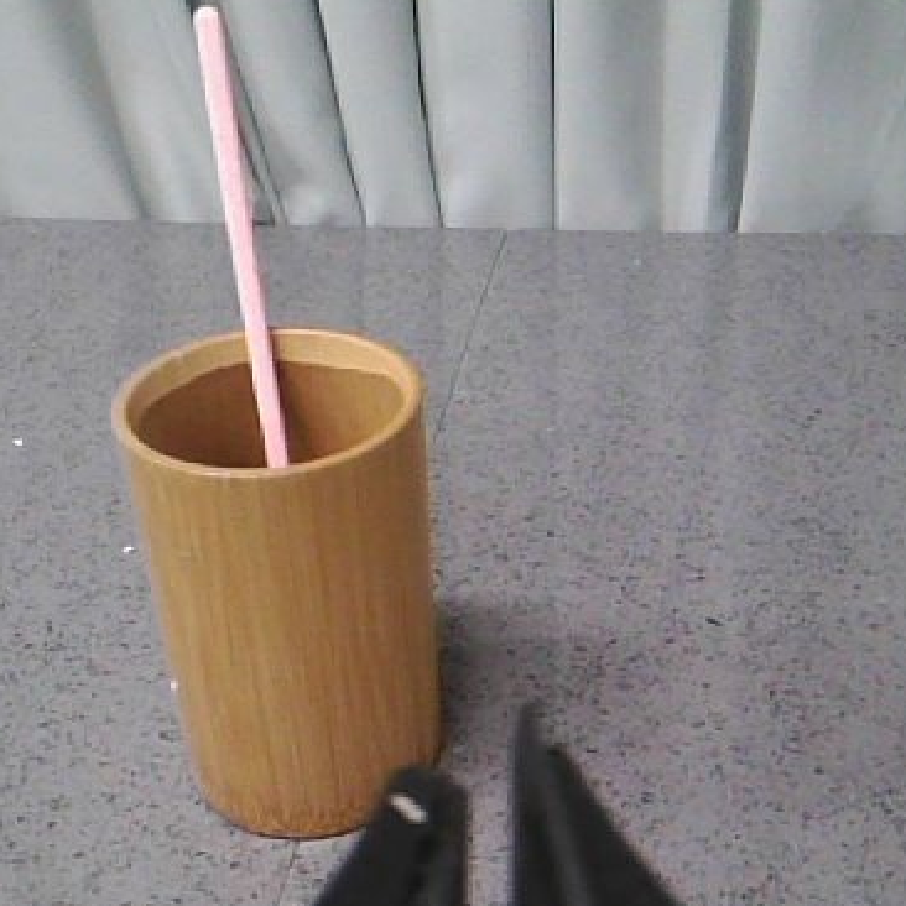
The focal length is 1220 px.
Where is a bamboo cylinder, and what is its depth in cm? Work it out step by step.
Pixel: (288, 573)
Edge pixels: (153, 590), (428, 575)
Span in the image = sqrt((428 - 153)^2 + (590 - 575)^2) = 275 px
Actual span ≈ 7.4 cm
Distance = focal length * actual span / span in the image = 1220 * 7.4 / 275 = 32.8 cm
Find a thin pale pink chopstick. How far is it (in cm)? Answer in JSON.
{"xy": [206, 21], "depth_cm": 30.5}
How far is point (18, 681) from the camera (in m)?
0.429
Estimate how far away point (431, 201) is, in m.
0.747
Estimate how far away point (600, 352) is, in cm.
61.0
